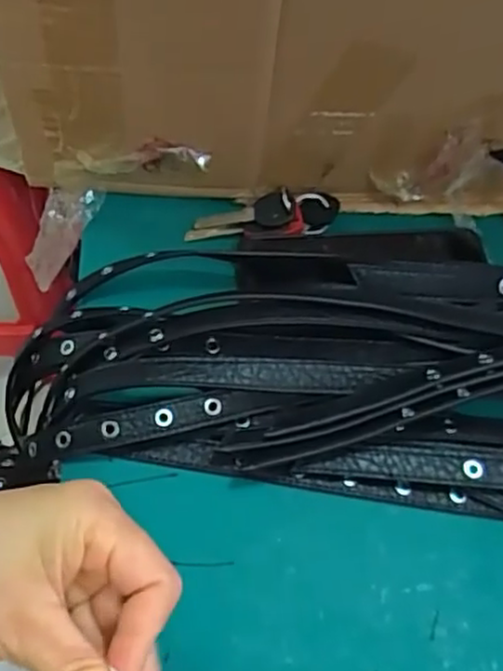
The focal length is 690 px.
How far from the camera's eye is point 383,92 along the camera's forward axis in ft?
1.379

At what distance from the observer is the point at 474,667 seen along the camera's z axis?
346 millimetres

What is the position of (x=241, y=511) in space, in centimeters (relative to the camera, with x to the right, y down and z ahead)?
(-0.7, 9.7, 38.0)

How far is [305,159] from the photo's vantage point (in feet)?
1.525

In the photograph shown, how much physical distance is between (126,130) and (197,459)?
0.703 feet

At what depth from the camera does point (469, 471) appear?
1.273ft

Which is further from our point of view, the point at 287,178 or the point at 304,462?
the point at 287,178

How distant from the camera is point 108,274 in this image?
44.3 centimetres

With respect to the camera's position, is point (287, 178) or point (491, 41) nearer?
point (491, 41)

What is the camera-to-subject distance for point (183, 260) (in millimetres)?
455

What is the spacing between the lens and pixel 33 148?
45.8cm

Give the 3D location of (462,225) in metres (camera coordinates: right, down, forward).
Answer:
(0.148, -0.078, 0.502)

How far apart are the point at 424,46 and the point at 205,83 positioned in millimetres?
125

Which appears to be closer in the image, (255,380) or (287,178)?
(255,380)

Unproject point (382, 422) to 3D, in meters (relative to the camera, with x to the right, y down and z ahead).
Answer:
(0.070, 0.048, 0.383)

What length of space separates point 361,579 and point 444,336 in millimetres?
146

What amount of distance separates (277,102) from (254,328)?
14.3 centimetres

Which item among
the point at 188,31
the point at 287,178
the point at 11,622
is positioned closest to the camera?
the point at 11,622

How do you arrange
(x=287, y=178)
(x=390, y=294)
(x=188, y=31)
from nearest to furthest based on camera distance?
(x=188, y=31)
(x=390, y=294)
(x=287, y=178)

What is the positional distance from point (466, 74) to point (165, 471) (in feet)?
0.938

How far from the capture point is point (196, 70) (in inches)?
15.44

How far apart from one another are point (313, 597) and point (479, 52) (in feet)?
1.016

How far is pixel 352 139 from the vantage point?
0.449 m
